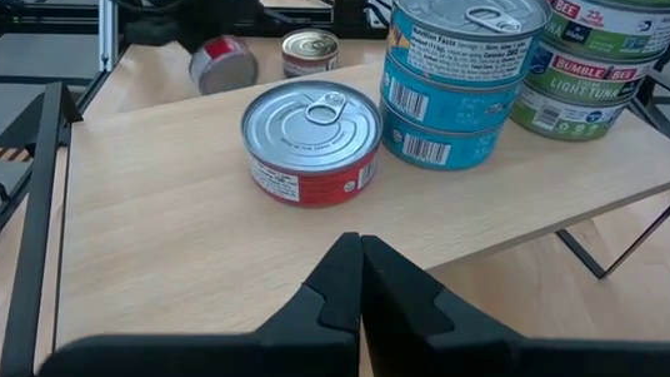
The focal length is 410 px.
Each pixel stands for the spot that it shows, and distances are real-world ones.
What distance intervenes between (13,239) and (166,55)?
35.6cm

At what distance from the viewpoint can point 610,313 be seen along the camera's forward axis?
0.36 metres

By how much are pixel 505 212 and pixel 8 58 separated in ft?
9.91

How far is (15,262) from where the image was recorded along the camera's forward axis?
379mm

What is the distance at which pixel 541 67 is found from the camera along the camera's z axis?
260mm

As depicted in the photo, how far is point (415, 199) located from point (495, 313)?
17.1cm

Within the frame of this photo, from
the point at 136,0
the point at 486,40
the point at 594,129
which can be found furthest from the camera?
the point at 136,0

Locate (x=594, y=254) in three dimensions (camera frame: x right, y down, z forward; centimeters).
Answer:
(25.0, 6.4, 39.4)

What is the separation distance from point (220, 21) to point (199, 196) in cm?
30.9

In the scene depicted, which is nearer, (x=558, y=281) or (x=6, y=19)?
(x=558, y=281)

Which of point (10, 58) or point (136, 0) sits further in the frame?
point (10, 58)

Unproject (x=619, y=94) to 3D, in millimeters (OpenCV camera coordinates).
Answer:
(179, -59, 254)

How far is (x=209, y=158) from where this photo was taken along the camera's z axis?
26.8 centimetres

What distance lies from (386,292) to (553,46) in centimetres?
23.6

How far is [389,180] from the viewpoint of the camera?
258 mm

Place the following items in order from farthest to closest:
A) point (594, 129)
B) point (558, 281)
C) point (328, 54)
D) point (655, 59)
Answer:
1. point (328, 54)
2. point (558, 281)
3. point (594, 129)
4. point (655, 59)

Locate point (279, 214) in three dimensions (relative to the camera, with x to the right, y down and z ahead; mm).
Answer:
(-33, 15, 238)

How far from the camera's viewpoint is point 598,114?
265mm

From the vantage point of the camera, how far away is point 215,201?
24.4 centimetres

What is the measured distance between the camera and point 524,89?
10.97 inches

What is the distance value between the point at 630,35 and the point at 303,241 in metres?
0.21

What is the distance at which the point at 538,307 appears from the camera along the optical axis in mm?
358

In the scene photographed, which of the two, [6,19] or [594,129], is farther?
[6,19]
